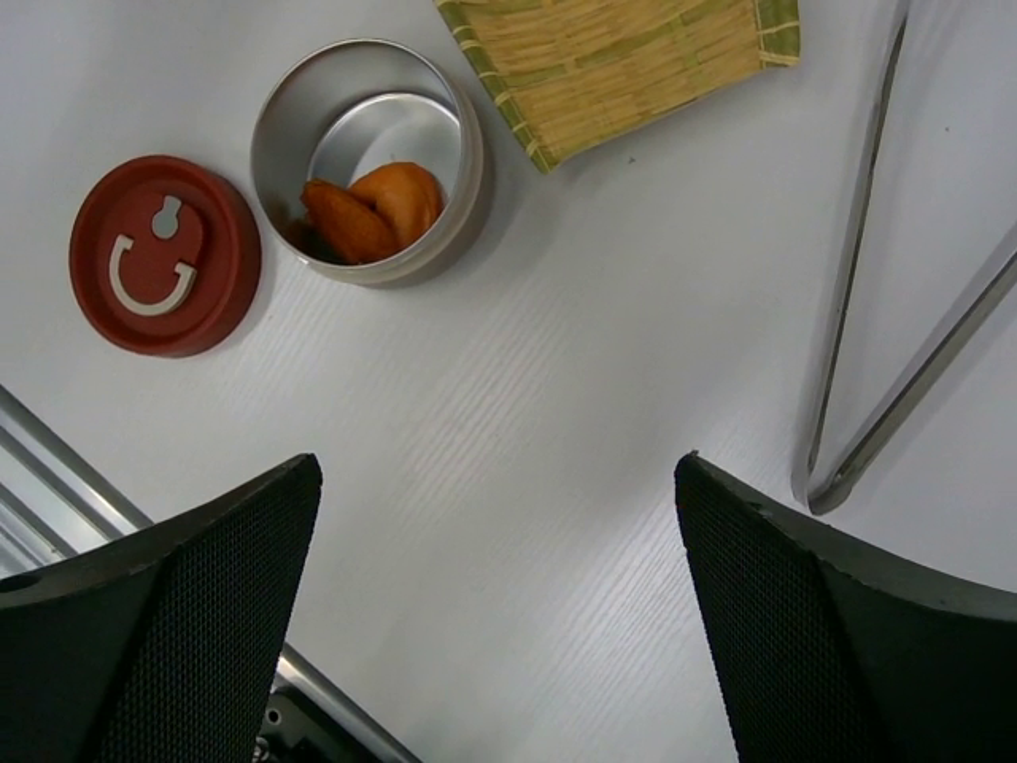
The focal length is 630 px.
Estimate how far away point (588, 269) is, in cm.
32.2
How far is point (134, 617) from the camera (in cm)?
7.5
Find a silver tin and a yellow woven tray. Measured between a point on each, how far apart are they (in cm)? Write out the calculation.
Silver tin: pixel (472, 167), depth: about 28.6 cm
Yellow woven tray: pixel (620, 64), depth: about 29.8 cm
Gap in the image plane: about 8.9 cm
Depth gap = 29.8 - 28.6 = 1.2 cm
Distance = sqrt(gap in the image plane^2 + depth gap^2) = sqrt(8.9^2 + 1.2^2) = 9.0 cm
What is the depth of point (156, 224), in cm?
35.2
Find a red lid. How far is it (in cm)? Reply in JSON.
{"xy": [164, 255], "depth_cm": 35.2}
